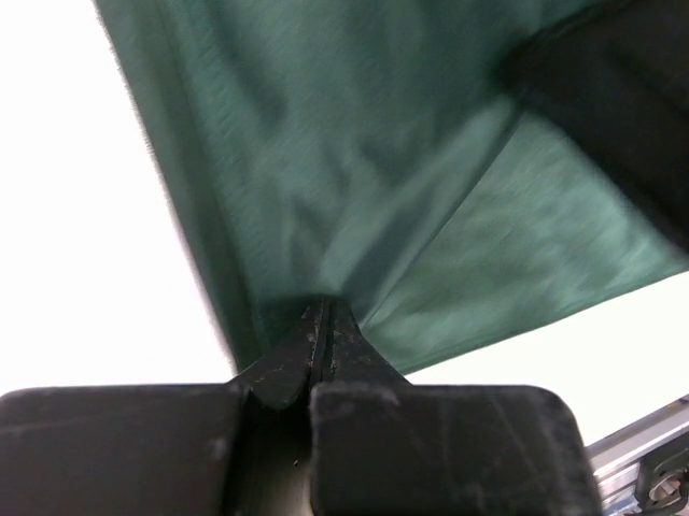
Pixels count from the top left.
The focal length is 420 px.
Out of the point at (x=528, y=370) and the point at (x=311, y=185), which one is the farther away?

The point at (x=528, y=370)

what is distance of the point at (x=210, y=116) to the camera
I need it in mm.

113mm

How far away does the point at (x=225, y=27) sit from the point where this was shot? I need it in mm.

104mm

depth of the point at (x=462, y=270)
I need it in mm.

167mm

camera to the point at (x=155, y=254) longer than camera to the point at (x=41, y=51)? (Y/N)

Y

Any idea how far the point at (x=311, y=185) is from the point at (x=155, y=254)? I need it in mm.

51mm

